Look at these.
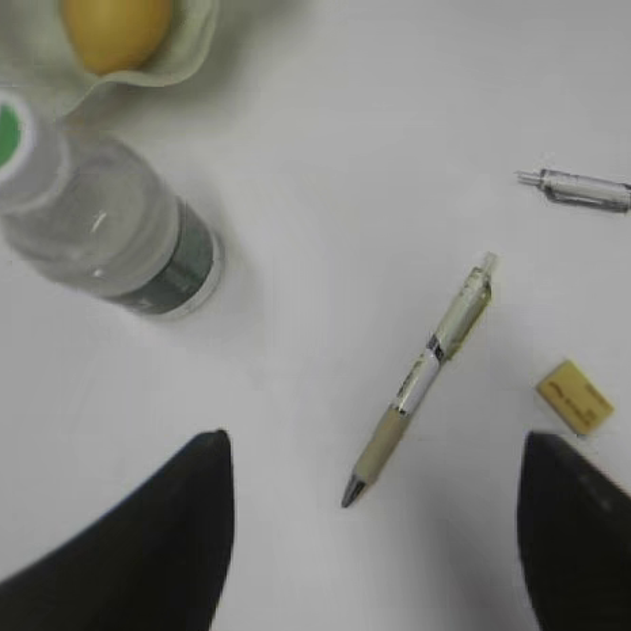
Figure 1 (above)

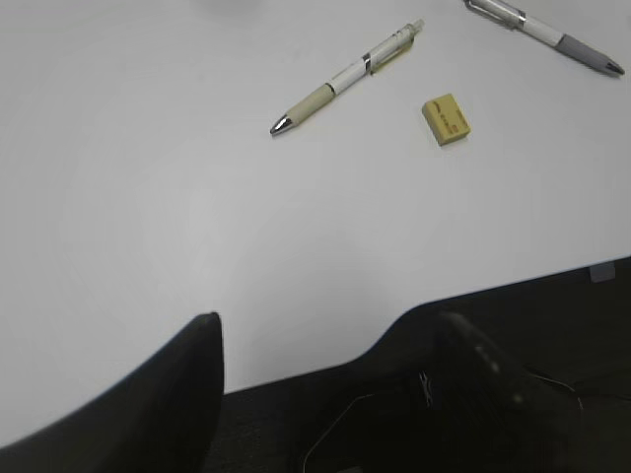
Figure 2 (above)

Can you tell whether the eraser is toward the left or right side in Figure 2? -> right
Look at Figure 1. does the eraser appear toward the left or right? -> right
